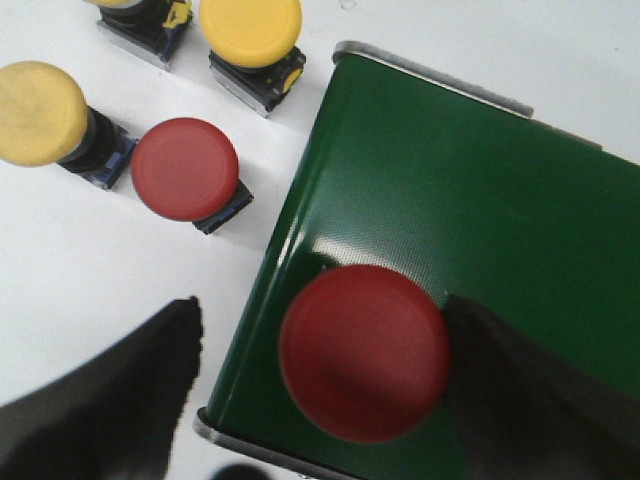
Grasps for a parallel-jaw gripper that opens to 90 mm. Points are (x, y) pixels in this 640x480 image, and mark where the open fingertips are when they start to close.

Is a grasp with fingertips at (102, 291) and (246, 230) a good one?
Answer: No

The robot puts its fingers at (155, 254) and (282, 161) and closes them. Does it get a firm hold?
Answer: Yes

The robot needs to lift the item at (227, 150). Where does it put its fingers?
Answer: [[150, 235], [245, 125]]

